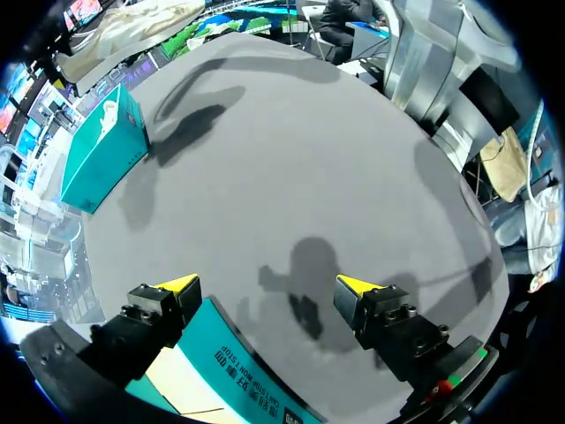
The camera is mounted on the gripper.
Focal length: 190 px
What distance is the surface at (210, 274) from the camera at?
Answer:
29.5 cm
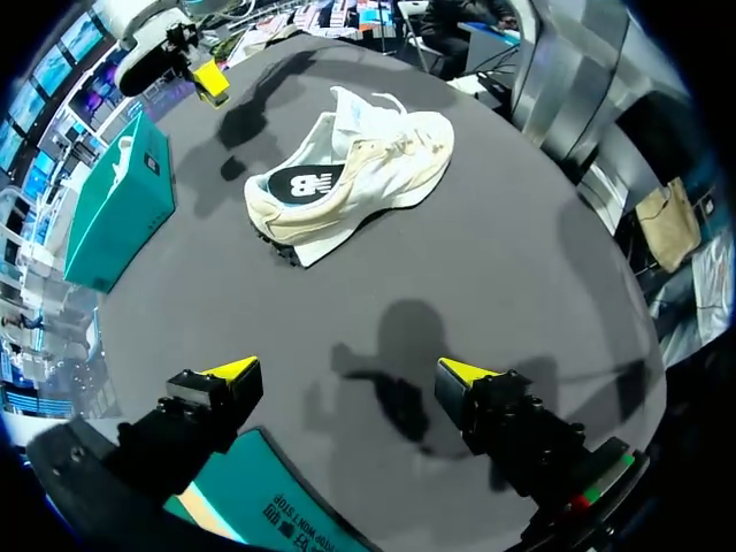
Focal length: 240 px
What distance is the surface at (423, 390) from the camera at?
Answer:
23.7 cm
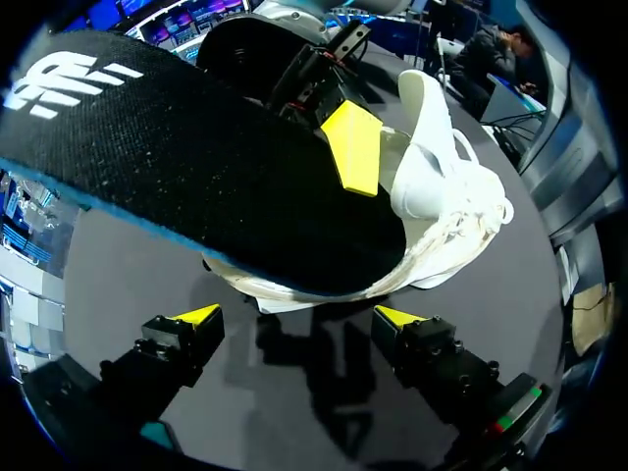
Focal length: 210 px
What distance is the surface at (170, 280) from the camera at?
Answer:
19.9 cm
